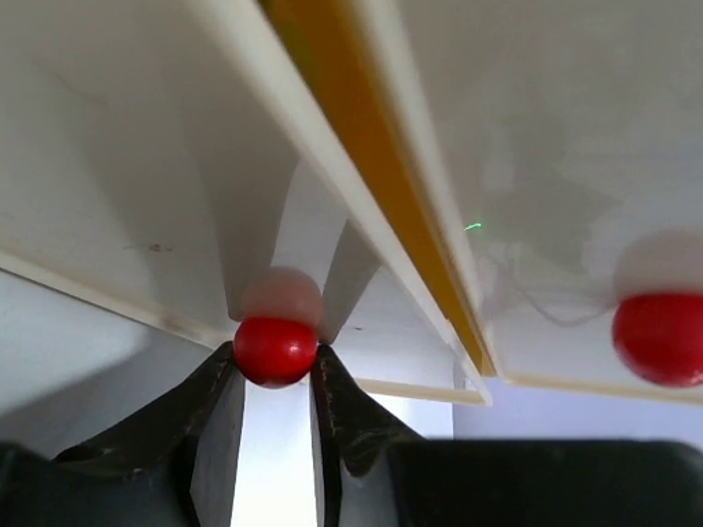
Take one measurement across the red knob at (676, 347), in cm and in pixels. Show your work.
True size ≈ 1.6 cm
Endpoints: (676, 294), (676, 386)
Apparent size = 386 - 294 = 92 px
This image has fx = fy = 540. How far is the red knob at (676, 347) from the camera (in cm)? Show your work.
Depth = focal length * true size / apparent size = 540 * 1.6 / 92 = 9.4 cm
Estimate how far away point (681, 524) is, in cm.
3.1
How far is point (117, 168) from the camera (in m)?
0.068
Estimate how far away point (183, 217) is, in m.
0.081
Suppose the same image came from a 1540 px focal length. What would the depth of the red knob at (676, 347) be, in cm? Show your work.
Depth = focal length * true size / apparent size = 1540 * 1.6 / 92 = 26.8 cm
